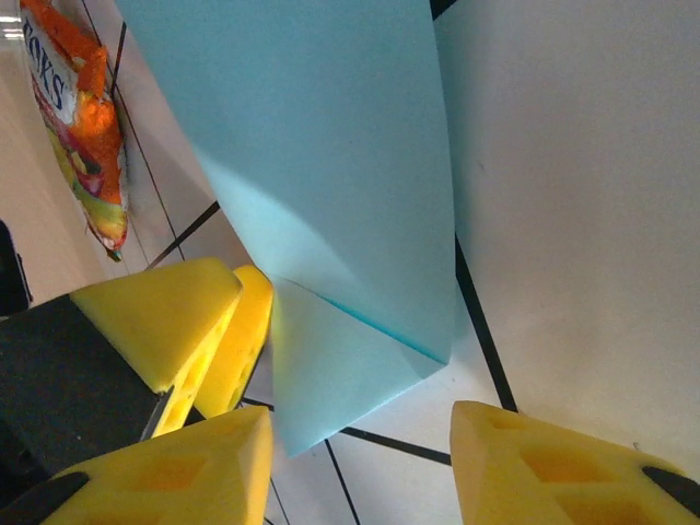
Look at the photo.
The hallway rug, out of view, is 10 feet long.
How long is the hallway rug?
The hallway rug is 10 feet long.

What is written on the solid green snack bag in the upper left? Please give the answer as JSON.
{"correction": "The bag isn't solid green; it is mostly orange with some other colours", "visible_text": "letters that look like OKS"}

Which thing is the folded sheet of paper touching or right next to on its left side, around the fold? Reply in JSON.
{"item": "folded sheet of paper", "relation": "next to", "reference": "tips of a gripper's fingers"}

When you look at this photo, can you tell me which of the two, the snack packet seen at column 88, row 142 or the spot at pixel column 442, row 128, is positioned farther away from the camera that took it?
The farther one is the snack packet seen at column 88, row 142.

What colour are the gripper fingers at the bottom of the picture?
They are yellow.

